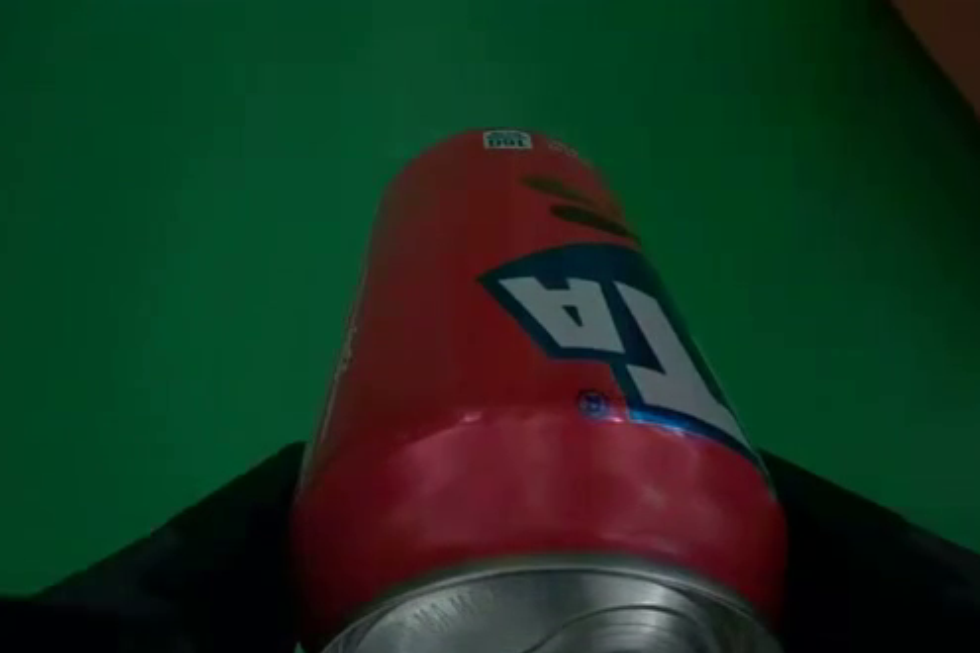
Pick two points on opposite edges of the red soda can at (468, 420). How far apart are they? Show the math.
Real size ≈ 5.2 cm
Edge pixels: (323, 420), (735, 420)
Size in pixels = 735 - 323 = 412 px
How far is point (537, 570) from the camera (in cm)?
6.5
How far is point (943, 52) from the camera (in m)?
0.229
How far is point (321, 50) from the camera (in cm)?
25.1
